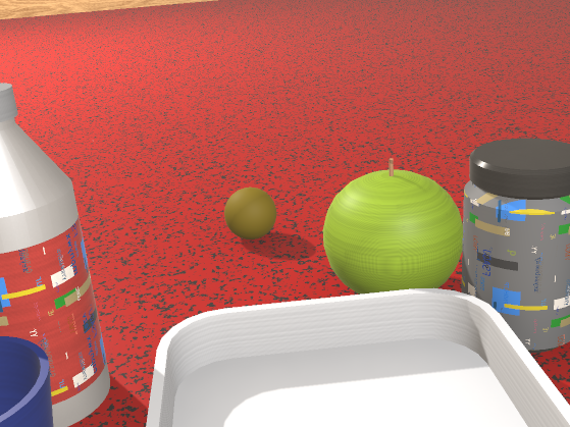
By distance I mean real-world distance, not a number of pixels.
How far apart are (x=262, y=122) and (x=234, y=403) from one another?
1.826 ft

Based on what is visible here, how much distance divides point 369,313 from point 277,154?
14.87 inches

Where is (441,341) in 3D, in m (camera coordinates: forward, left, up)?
(0.379, -0.084, -0.070)

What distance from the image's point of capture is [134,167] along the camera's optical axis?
2.373ft

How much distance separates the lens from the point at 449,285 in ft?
1.452

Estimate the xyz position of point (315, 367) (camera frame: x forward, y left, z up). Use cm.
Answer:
(36.5, -1.6, -8.1)

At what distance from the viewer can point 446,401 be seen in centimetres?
33.3

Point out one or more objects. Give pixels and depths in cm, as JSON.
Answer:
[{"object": "bottle", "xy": [16, 247], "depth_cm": 29.8}, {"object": "jar", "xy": [528, 235], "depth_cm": 33.8}, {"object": "ball", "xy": [250, 213], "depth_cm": 50.7}]

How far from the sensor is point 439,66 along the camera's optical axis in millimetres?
1103

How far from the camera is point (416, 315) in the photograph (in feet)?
1.240

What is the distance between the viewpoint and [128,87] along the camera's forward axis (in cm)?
114.2

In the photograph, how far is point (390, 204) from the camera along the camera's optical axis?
39.0 cm

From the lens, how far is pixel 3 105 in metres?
0.297
